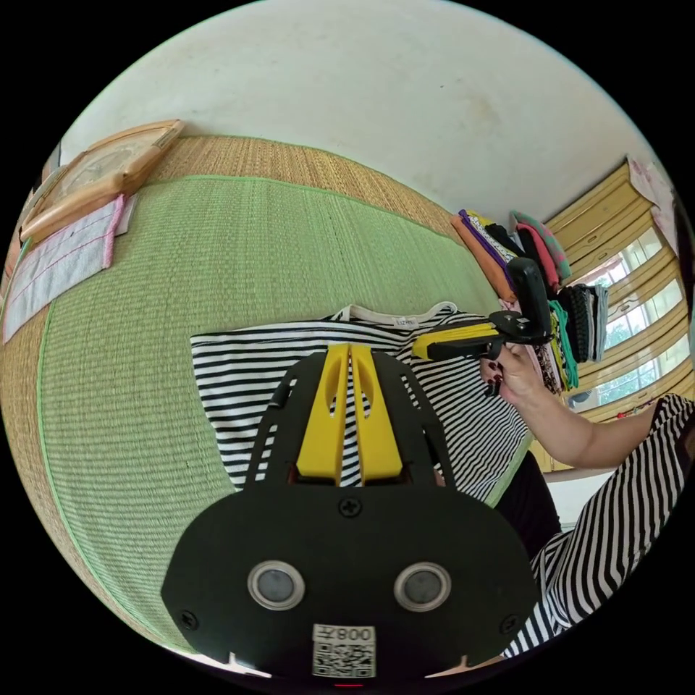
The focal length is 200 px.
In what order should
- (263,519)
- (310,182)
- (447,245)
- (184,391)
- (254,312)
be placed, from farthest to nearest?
(447,245) → (310,182) → (254,312) → (184,391) → (263,519)

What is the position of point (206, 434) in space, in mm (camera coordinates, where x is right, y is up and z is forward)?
(-170, -96, 195)

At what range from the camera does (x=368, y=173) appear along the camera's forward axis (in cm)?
65.4

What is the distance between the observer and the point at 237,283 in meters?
0.270

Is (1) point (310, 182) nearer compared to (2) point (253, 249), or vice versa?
(2) point (253, 249)

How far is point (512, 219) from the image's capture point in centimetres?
107.2

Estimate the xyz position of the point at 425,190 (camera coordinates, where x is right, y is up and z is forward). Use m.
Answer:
(0.417, 0.896, 0.869)

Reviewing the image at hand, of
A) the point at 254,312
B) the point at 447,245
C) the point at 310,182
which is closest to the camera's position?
the point at 254,312

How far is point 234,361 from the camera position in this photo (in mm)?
222

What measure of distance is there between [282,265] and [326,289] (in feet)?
0.286

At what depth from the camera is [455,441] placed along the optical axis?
353mm

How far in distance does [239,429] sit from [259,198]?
1.455 ft

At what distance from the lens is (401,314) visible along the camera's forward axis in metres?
0.410

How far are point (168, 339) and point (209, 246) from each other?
0.171m

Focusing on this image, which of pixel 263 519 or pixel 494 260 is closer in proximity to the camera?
pixel 263 519

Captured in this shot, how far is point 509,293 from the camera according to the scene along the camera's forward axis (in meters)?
0.760

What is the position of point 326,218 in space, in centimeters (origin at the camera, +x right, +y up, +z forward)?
(-5.2, 30.6, 40.9)

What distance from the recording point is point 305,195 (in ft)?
1.349

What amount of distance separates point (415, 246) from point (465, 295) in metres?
0.236

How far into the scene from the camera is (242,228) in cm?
30.3

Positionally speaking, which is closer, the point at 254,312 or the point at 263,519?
the point at 263,519

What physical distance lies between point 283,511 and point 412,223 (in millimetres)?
801

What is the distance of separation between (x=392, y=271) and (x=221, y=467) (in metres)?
0.484
